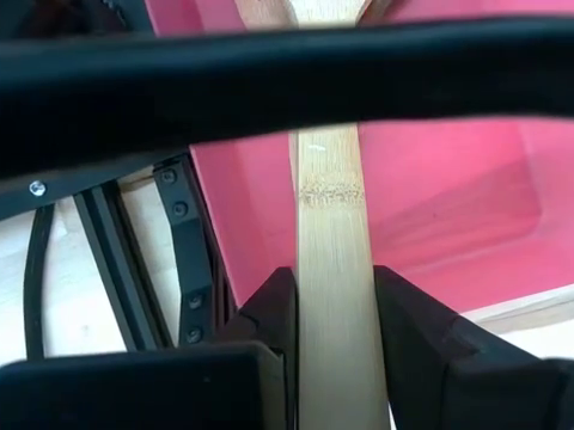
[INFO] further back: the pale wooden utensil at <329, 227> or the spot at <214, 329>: spot at <214, 329>
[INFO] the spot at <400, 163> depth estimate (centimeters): 23
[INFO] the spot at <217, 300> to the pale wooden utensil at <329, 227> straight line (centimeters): 12
